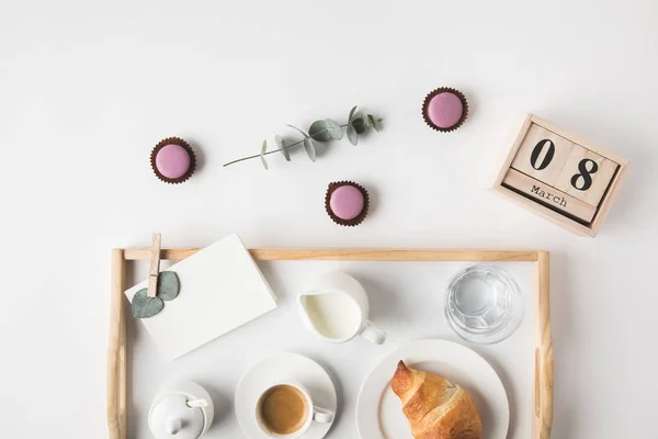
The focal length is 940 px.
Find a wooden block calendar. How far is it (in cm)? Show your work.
Location: (560, 176)
Edge pixels: (510, 150), (611, 202)
Apparent size = sqrt((611 - 510)^2 + (202 - 150)^2) = 114 px
Actual size ≈ 12.6 cm
Distance = focal length * actual size / apparent size = 940 * 12.6 / 114 = 103.9 cm
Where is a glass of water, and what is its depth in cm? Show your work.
Location: (484, 304)
Edge pixels: (461, 272), (508, 336)
Apparent size = sqrt((508 - 461)^2 + (336 - 272)^2) = 79 px
Actual size ≈ 9.0 cm
Distance = focal length * actual size / apparent size = 940 * 9.0 / 79 = 107.1 cm
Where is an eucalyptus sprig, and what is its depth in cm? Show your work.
Location: (319, 135)
Edge pixels: (224, 165), (381, 117)
Apparent size = sqrt((381 - 224)^2 + (165 - 117)^2) = 164 px
Actual size ≈ 18.9 cm
Distance = focal length * actual size / apparent size = 940 * 18.9 / 164 = 108.3 cm
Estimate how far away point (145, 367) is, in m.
1.08
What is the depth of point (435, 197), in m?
1.09
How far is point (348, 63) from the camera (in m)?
1.09
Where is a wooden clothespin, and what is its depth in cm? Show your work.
Location: (154, 265)
Edge pixels: (151, 296), (157, 233)
Apparent size = sqrt((157 - 151)^2 + (296 - 233)^2) = 63 px
Actual size ≈ 7.2 cm
Distance = focal length * actual size / apparent size = 940 * 7.2 / 63 = 107.4 cm
